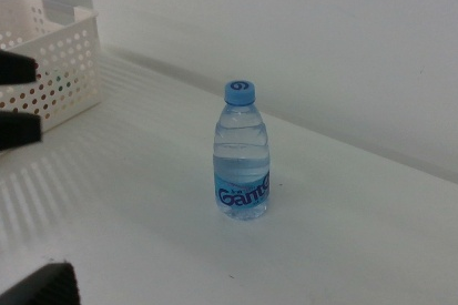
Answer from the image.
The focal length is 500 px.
What's the bottle at column 241, row 152's width?
Options: 62 mm | 107 mm
Answer: 62 mm
What's the z-distance of the bottle at column 241, row 152 from the camera?
Options: 73 mm | 549 mm | 279 mm | 142 mm
Answer: 549 mm
Where along the depth axis is the dustbin at column 36, row 47, counting from the camera?
Options: 2350 mm | 689 mm | 1273 mm
Answer: 689 mm
